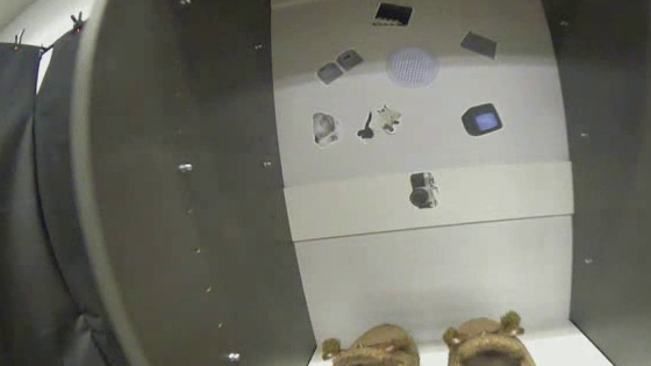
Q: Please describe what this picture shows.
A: The picture shows a pale panel between dark grey sides, with several cut-out pictures of objects and a pale round patch on it, and a pair of fuzzy brown items at the bottom.
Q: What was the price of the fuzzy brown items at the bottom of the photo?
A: The price of those items cannot be determined from the photo.
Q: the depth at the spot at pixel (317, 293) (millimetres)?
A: 459 millimeters.
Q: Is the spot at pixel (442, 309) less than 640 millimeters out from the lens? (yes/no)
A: Yes.
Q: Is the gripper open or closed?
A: No gripper fingers can be clearly identified in the photo, so it cannot be said whether the gripper is open or closed.
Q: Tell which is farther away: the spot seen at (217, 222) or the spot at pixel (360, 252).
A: The spot at pixel (360, 252).
